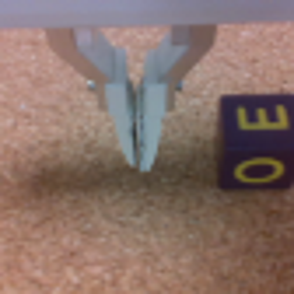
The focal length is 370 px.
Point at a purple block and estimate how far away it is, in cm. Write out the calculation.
Location: (264, 141)
Edge pixels: (255, 96), (255, 187)
Apparent size = 187 - 96 = 91 px
True size: about 4.3 cm
Depth = focal length * true size / apparent size = 370 * 4.3 / 91 = 17.5 cm
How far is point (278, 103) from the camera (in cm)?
16.9
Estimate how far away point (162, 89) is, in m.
0.142
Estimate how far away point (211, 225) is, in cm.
17.4
